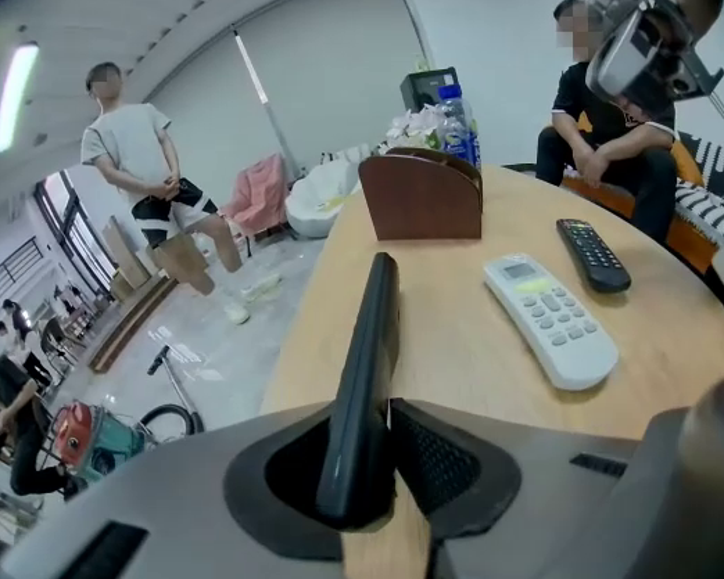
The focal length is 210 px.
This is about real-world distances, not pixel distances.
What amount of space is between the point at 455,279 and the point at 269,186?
210.4cm

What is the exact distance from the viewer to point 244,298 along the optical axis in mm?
1403

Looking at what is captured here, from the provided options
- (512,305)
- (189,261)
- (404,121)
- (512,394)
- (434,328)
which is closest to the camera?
(512,394)

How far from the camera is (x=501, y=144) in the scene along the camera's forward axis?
69.51 inches

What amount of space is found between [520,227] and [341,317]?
272 millimetres

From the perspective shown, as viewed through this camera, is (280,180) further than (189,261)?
Yes

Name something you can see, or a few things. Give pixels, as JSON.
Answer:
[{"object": "remote", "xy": [369, 344]}]

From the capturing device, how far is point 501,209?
11.99 inches

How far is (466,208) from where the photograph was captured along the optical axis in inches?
9.30

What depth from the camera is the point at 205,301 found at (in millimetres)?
1631

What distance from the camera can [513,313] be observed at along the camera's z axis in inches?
5.44

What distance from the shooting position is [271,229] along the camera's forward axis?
246.5 centimetres

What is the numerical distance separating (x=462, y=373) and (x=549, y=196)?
41.4cm

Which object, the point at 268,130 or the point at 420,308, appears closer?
the point at 420,308

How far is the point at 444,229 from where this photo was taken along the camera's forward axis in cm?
26.8

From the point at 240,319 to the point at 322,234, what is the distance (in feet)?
3.145

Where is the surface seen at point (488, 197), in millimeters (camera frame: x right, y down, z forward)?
(247, -185, 360)

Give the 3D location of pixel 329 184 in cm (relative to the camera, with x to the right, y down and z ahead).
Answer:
(-32.2, -103.2, 195.8)
